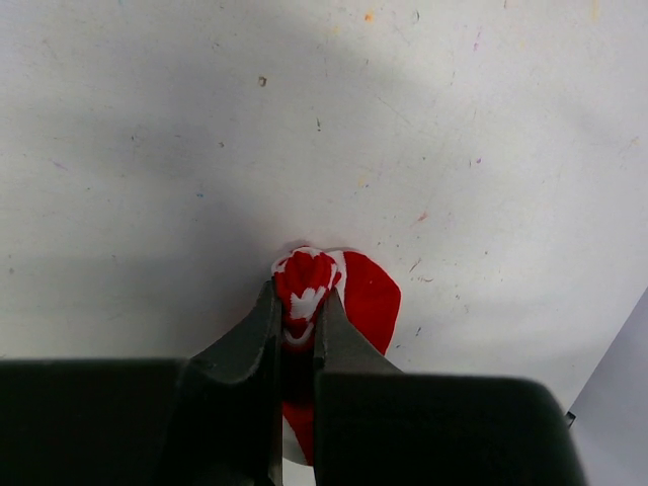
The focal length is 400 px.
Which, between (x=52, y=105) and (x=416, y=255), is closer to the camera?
(x=52, y=105)

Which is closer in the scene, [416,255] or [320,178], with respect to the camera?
[320,178]

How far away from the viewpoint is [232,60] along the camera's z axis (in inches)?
4.45

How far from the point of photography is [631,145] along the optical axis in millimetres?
289

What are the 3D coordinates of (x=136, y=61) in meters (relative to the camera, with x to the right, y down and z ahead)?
(-0.048, -0.047, 0.100)

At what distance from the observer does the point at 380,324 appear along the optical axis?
7.32 inches

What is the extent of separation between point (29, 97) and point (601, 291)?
48.3cm

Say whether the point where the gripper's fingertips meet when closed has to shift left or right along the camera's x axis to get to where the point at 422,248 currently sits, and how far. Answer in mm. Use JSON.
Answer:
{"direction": "right", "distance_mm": 57}

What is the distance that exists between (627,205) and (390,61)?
0.311 m

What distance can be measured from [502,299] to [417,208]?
0.138 metres

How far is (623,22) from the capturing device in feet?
0.704

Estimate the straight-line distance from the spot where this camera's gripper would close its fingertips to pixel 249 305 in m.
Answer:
0.024

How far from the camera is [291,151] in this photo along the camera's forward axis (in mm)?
136

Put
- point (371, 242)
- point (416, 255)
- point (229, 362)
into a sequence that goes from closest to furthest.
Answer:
point (229, 362) < point (371, 242) < point (416, 255)

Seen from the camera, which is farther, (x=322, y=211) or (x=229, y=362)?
(x=322, y=211)

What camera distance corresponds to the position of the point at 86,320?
122mm

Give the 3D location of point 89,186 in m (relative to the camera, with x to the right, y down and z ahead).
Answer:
(-0.063, -0.016, 0.107)

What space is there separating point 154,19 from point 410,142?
0.343 feet

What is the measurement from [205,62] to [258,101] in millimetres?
20

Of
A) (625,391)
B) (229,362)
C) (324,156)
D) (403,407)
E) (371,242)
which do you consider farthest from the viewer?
(625,391)

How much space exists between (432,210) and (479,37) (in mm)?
76

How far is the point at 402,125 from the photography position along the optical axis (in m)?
0.159

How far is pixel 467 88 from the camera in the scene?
17.1 cm

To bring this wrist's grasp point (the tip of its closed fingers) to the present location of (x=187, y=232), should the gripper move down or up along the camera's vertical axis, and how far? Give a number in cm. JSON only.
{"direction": "up", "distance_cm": 2.2}

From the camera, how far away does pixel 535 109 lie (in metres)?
0.204

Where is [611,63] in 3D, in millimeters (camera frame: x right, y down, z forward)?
(166, -105, 226)

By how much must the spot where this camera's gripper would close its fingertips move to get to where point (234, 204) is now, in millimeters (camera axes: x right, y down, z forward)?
(-24, -32, -16)
